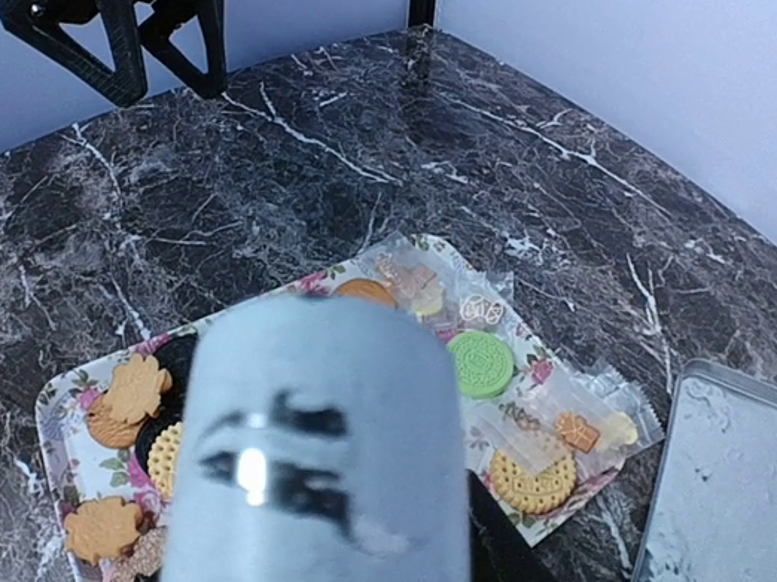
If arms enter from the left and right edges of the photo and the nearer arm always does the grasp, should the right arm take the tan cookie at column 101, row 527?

no

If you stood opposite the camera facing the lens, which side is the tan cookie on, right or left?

right

